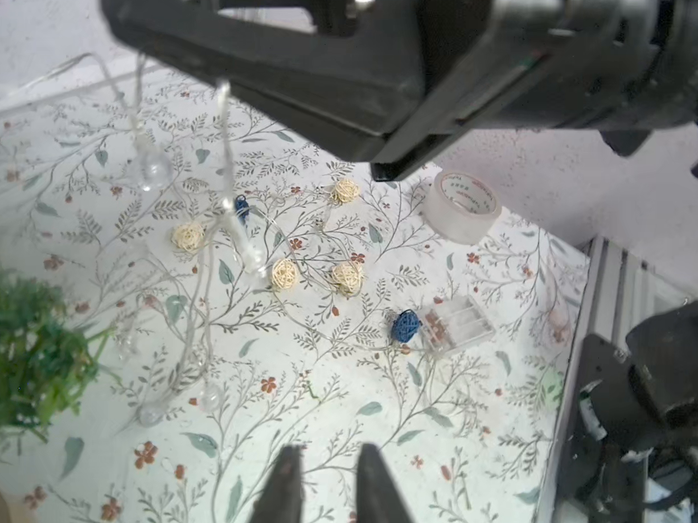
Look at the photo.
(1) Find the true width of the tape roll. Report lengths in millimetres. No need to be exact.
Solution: around 92 mm
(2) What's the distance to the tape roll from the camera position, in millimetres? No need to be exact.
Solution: around 485 mm
